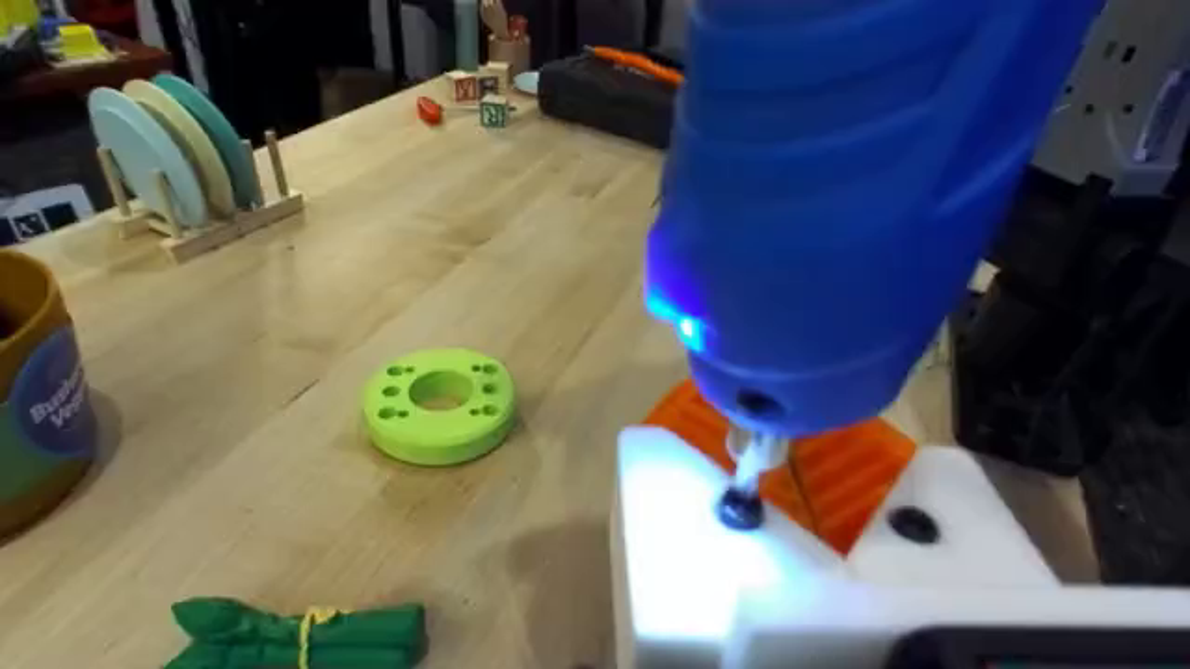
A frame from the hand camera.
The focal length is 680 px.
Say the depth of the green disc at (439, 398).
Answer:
Estimated at 0.416 m.
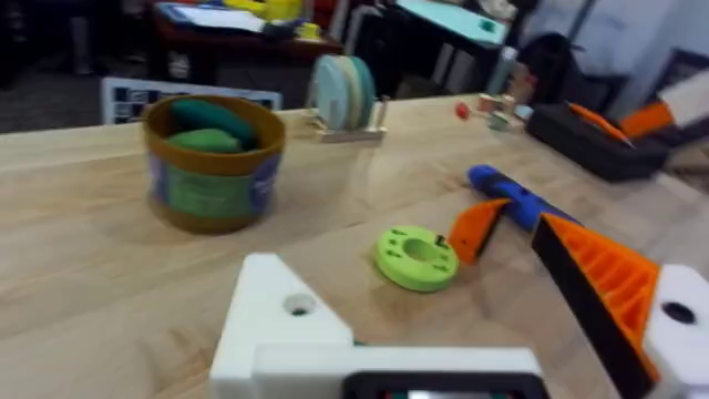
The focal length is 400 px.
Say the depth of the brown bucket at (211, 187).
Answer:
Estimated at 0.376 m.
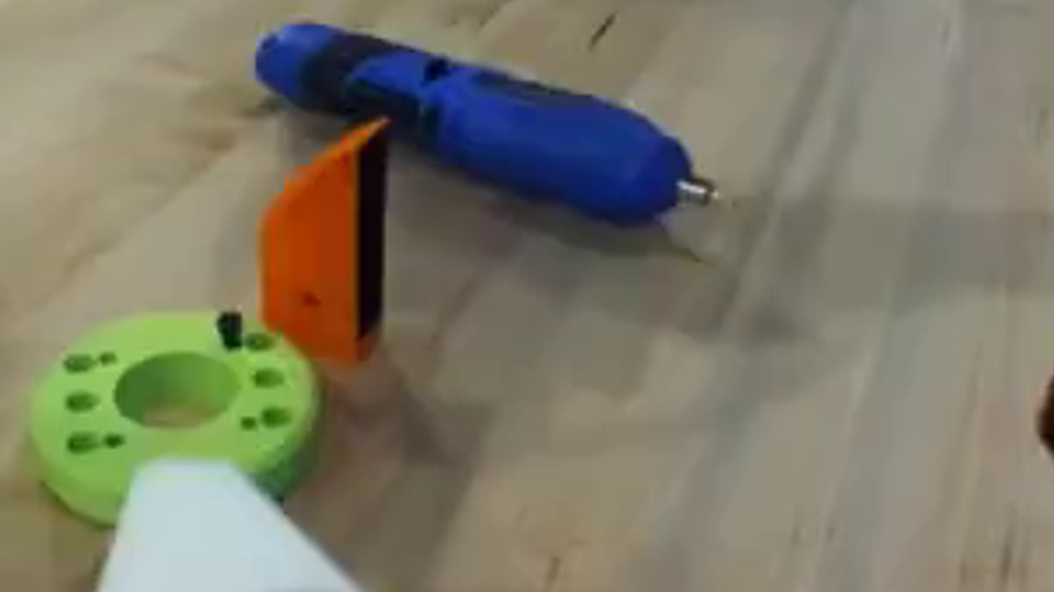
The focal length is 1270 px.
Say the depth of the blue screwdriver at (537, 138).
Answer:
Estimated at 0.518 m.
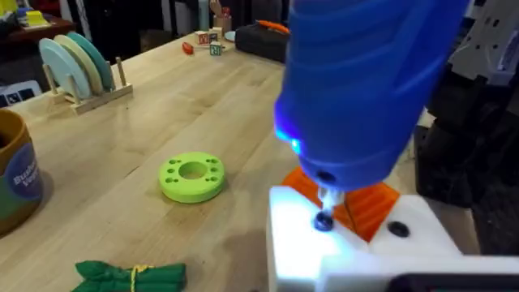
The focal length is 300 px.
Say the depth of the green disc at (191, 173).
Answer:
Estimated at 0.416 m.
